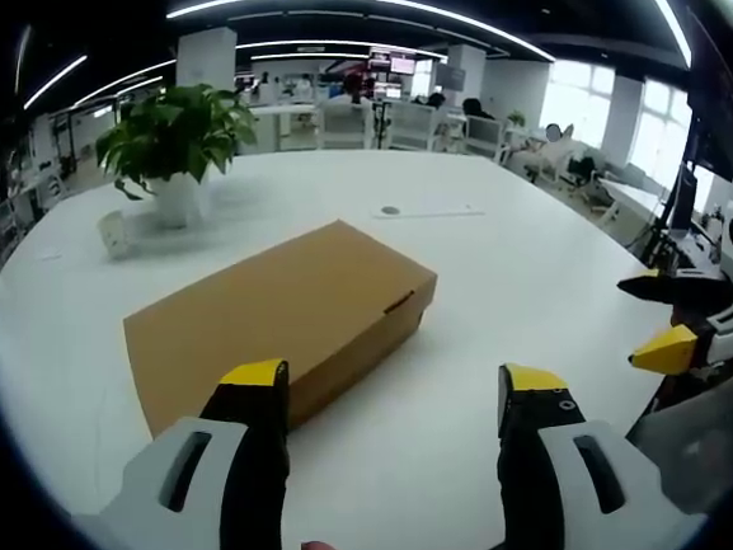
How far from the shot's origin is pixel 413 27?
149.79 inches

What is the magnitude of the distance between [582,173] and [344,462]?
5.152 metres

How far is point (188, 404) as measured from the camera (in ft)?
0.471

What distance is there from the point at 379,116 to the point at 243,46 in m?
4.345

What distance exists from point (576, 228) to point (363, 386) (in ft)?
2.461

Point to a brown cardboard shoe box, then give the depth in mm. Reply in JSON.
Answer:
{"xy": [280, 320], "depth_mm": 213}

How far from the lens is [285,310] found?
222 mm

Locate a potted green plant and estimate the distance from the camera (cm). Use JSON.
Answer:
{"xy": [173, 137], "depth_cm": 34.9}

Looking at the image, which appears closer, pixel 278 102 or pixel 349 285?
pixel 349 285

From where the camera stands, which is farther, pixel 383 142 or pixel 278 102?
pixel 278 102

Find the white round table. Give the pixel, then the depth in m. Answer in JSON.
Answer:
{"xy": [529, 277], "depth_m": 0.419}

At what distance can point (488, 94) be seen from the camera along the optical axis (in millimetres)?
4950

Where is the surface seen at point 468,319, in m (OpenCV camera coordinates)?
(0.136, 0.062, 0.344)

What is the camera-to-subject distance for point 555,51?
3082mm

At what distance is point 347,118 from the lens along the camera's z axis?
7.349 ft

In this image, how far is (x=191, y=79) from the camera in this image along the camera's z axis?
10.503ft

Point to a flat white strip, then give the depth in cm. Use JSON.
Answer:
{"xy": [427, 210], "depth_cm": 59.9}

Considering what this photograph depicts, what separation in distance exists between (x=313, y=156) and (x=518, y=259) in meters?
0.787

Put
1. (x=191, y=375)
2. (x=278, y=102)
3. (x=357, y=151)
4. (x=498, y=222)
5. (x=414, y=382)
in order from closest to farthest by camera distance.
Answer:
(x=191, y=375), (x=414, y=382), (x=498, y=222), (x=357, y=151), (x=278, y=102)

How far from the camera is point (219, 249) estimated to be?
1.423ft

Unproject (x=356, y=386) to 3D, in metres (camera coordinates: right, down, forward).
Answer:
(-0.012, 0.117, 0.265)

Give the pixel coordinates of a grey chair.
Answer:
(708, 429)
